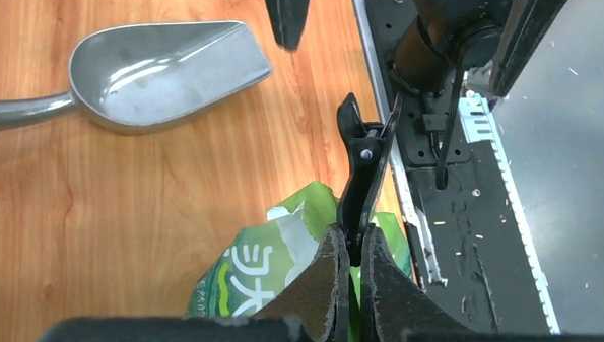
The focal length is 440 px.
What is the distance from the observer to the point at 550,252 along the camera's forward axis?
395 mm

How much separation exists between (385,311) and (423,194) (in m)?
0.323

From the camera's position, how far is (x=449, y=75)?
384 mm

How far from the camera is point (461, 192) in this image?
0.395 metres

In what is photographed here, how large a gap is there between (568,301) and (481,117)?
0.199 m

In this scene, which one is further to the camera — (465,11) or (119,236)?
(119,236)

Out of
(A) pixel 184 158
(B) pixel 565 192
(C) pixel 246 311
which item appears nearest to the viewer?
(C) pixel 246 311

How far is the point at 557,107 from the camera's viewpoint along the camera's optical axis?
471 millimetres

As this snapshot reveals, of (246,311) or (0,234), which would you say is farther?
(0,234)

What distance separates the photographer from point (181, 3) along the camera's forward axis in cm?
40.1

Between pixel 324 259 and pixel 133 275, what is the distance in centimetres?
23.7

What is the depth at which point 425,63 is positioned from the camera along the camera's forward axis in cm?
37.8

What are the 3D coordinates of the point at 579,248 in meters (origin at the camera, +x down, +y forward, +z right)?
(0.077, 0.404, 0.277)

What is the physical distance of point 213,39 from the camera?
14.48 inches

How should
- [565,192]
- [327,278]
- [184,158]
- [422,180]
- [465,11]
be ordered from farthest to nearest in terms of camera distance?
[565,192] > [422,180] > [184,158] > [465,11] > [327,278]

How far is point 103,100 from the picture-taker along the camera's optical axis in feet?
1.112

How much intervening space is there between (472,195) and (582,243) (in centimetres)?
13.2

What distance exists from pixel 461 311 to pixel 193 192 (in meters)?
0.238

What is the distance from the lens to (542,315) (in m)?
0.367

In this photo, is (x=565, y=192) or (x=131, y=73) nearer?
(x=131, y=73)

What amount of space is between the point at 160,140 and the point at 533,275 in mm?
343

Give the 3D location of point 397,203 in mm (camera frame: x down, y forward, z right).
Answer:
(29, 380, 85)

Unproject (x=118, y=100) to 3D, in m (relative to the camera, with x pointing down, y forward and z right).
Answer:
(-0.052, 0.348, -0.135)
